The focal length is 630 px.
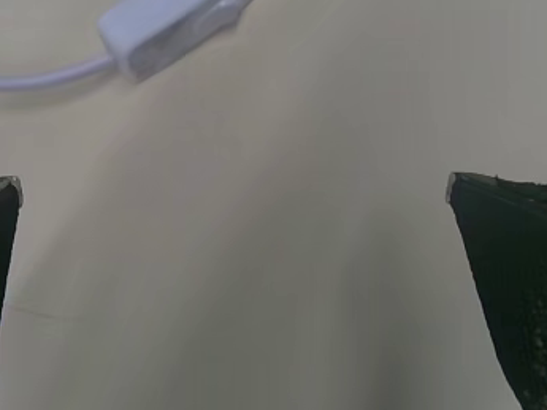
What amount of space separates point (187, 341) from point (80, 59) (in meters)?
0.085

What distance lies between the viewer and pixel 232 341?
15.1 centimetres

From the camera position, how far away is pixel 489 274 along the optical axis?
0.097m

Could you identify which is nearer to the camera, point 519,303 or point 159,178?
point 519,303

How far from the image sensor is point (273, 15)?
6.95 inches

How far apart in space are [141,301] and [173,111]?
0.052m

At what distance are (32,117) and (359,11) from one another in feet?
0.318

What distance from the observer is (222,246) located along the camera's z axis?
16.0 cm

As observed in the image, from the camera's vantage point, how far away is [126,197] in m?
0.163

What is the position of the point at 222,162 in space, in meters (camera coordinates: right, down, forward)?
(-0.014, -0.011, 0.166)

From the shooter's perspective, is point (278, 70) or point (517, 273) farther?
point (278, 70)

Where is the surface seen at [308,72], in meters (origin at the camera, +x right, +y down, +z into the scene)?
(0.009, -0.037, 0.172)

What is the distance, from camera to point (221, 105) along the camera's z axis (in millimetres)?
170

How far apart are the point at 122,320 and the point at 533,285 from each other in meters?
0.098

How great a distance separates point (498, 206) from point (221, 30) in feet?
0.351

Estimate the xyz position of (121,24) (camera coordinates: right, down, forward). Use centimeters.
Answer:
(-3.8, -4.5, 15.0)

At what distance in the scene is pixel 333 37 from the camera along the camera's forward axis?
175 mm

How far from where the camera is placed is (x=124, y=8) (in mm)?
151

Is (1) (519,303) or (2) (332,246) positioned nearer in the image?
(1) (519,303)

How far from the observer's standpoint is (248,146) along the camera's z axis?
0.167 m
